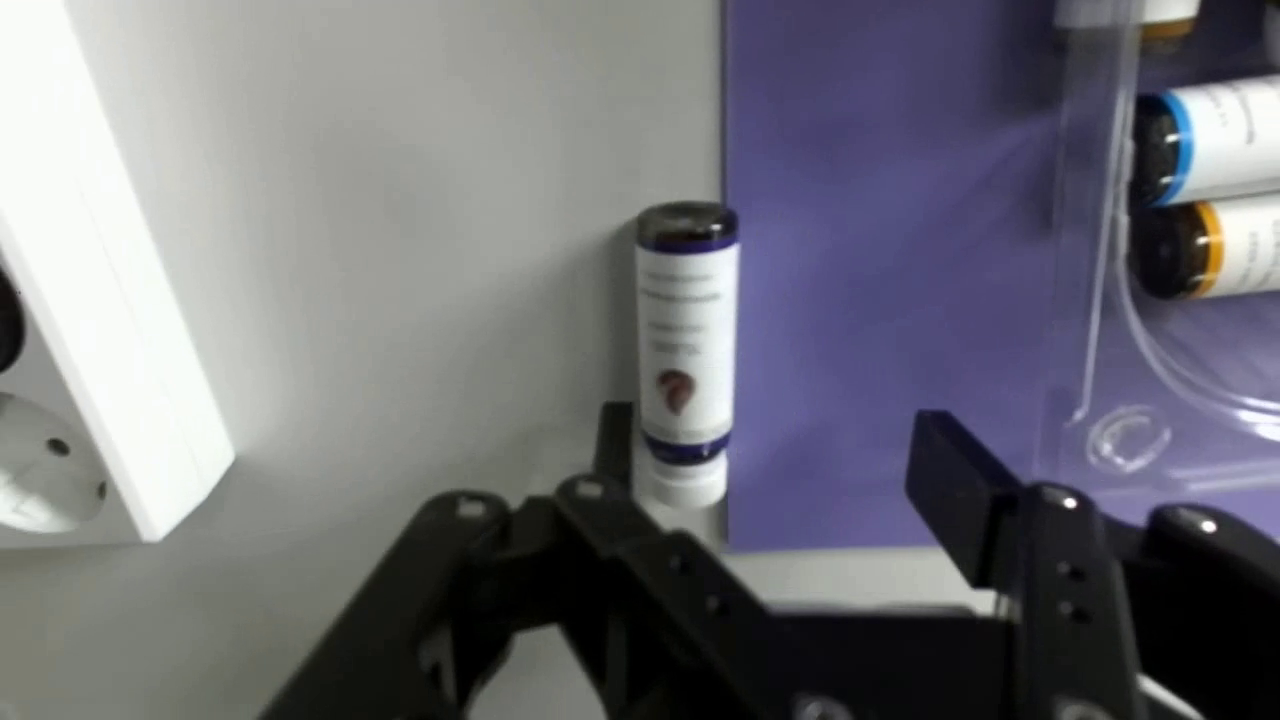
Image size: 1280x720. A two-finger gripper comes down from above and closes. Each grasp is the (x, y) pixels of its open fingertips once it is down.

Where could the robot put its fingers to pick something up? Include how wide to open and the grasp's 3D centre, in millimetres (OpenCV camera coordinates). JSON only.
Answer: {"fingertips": [[600, 361], [774, 356]], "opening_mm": 46, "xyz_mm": [12, -1, 194]}

